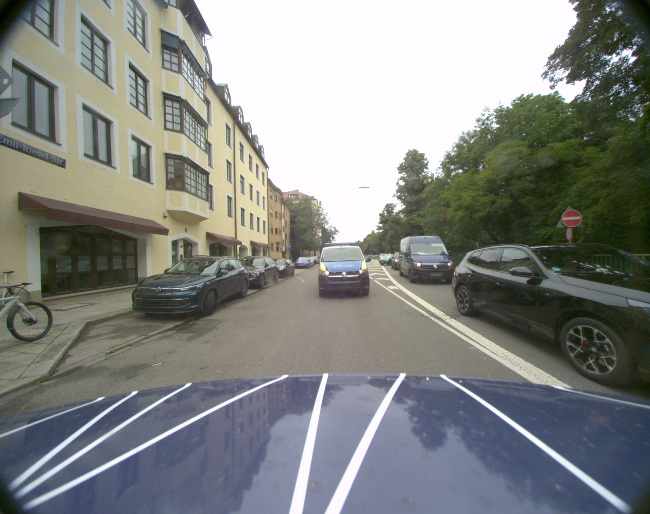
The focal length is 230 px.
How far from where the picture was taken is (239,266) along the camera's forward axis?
355 inches

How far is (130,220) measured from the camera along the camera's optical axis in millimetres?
9718

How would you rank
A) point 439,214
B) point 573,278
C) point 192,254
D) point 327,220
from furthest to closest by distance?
1. point 327,220
2. point 439,214
3. point 192,254
4. point 573,278

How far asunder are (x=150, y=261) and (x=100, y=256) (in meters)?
2.11

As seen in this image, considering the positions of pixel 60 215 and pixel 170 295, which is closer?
pixel 170 295

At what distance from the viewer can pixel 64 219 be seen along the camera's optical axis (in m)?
6.71

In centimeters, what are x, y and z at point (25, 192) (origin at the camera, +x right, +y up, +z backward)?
(-845, 188, -641)

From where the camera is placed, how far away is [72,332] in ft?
16.7

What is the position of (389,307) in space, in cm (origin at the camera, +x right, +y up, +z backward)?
(195, -148, -703)

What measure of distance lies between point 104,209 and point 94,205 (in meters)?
0.38

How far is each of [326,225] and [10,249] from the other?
5918 cm

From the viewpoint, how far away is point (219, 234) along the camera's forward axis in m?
18.3

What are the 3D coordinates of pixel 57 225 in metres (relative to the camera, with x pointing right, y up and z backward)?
(-7.68, 0.97, -6.51)

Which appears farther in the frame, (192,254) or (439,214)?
(439,214)

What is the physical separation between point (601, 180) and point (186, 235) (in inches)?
755

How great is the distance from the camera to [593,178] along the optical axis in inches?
334

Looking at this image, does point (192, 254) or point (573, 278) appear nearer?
point (573, 278)

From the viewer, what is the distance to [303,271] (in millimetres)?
24844

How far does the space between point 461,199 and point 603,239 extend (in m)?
8.00

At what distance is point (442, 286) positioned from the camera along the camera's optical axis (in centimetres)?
1093

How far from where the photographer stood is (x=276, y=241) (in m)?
38.8

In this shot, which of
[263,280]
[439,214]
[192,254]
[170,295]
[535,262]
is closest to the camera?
[535,262]

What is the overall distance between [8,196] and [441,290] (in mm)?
14415
